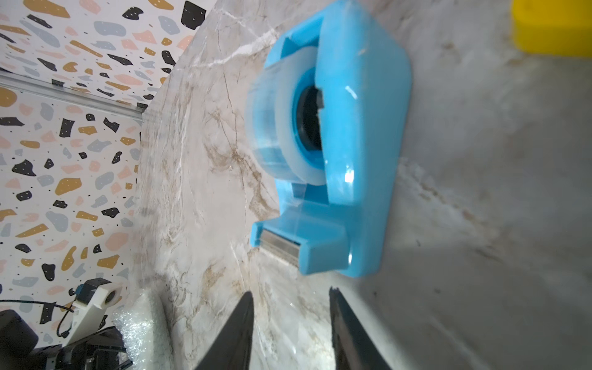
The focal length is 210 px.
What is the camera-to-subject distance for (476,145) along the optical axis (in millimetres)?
72

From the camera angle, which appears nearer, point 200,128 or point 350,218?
point 350,218

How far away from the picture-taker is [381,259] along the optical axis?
0.302 ft

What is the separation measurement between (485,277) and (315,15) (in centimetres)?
10.4

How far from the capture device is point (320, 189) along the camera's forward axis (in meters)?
0.088

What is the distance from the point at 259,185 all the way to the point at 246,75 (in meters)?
0.102

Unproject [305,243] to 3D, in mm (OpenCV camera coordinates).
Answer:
(5, 19, 72)

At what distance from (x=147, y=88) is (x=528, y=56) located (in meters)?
0.739

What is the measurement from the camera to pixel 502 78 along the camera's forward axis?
6.9cm

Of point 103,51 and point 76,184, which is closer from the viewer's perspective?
point 103,51

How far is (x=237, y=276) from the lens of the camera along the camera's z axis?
180mm

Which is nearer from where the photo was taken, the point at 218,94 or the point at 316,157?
the point at 316,157

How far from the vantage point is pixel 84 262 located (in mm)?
645

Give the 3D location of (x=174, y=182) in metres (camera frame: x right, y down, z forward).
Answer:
(-0.197, -0.002, 0.348)

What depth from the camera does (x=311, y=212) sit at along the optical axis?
91mm

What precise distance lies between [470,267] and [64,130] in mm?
933

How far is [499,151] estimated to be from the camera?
0.068 m

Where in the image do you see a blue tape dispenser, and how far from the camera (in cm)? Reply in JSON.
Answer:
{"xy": [346, 144], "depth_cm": 7.0}
